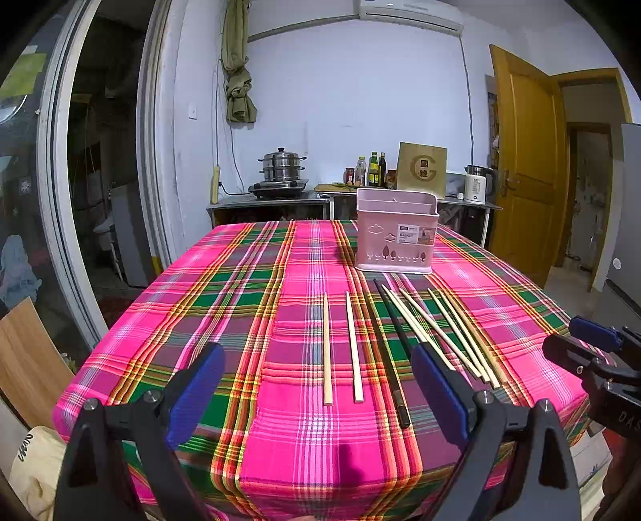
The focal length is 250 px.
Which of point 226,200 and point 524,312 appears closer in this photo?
point 524,312

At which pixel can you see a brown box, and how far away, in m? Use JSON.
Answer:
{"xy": [421, 172], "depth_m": 1.211}

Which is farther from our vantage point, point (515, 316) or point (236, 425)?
point (515, 316)

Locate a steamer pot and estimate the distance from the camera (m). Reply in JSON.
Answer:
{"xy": [283, 168], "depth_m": 1.401}

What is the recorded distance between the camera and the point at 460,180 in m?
1.382

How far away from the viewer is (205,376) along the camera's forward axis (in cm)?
8.8

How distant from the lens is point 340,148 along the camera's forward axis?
1.597m

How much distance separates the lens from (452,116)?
1370mm

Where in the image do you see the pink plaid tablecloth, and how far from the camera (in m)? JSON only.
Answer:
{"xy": [240, 305], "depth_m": 0.342}

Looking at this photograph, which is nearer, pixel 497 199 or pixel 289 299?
pixel 289 299

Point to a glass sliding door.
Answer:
(60, 180)

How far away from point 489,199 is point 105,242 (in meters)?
3.242

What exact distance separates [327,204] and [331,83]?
99.0 centimetres

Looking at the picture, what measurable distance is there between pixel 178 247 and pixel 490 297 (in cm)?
135.2

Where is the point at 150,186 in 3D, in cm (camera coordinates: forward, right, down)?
(100.7, -86.2, -46.4)

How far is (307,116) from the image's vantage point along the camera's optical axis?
4.956ft

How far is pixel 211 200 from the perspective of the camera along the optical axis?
1.371 meters

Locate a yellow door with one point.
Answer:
[525, 176]

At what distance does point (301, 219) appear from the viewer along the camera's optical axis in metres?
1.437

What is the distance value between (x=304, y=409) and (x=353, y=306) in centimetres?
17.3

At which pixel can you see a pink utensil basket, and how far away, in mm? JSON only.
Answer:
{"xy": [395, 237], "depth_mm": 407}

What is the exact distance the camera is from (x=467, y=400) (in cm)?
6.4

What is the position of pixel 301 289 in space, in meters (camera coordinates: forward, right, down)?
(0.382, -0.024, 0.021)
